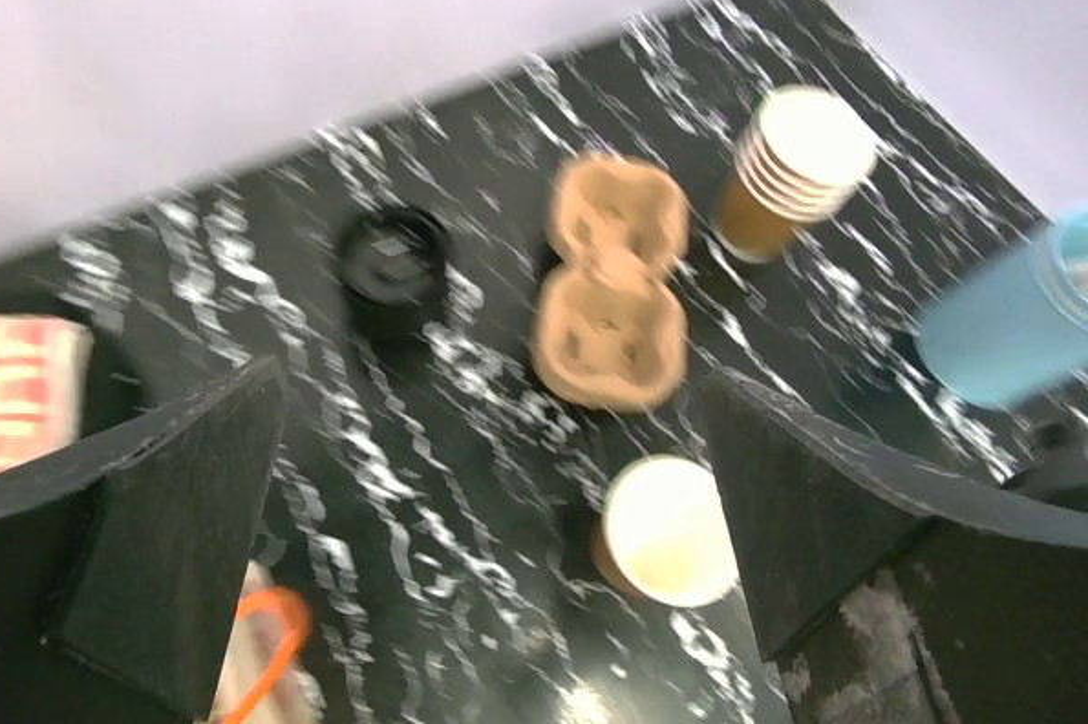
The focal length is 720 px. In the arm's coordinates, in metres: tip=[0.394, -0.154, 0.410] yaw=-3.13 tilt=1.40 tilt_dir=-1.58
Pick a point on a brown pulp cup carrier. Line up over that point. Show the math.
Brown pulp cup carrier: at (609, 282)
Spot straight below the gripper: (436, 608)
Gap right in the image ≈ 0.120 m
Gap up in the image ≈ 0.228 m
Image right, in the arm's axes = (cos(yaw), sin(yaw)) = (cos(-3.13), sin(-3.13)) = (-1.000, -0.012)
Image up, in the arm's axes = (-sin(yaw), cos(yaw)) = (0.012, -1.000)
Move = gap right × image right + gap up × image up = 0.120 × (-1.000, -0.012) + 0.228 × (0.012, -1.000) = (-0.117, -0.229) m
Target = tip + move = (0.394, -0.154) + (-0.117, -0.229) = (0.277, -0.383) m
Length of the move = √((-0.117)² + (-0.229)²) = 0.257 m
Lined up already (within 0.02 m)? 0.257 ≥ 0.02, so no
